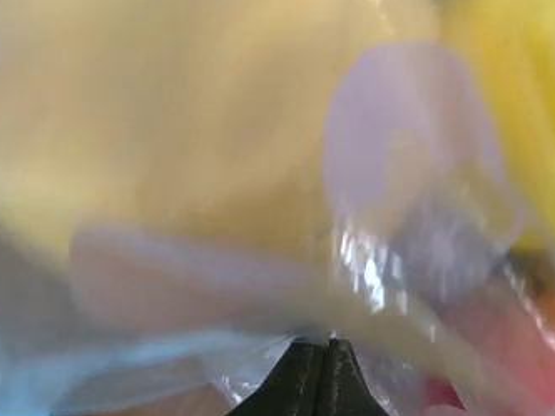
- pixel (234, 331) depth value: 7.4 inches
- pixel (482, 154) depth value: 6.0 inches
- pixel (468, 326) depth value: 6.5 inches
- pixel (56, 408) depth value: 8.2 inches
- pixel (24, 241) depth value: 7.1 inches
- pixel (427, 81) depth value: 6.0 inches
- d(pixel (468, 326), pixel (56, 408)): 5.1 inches
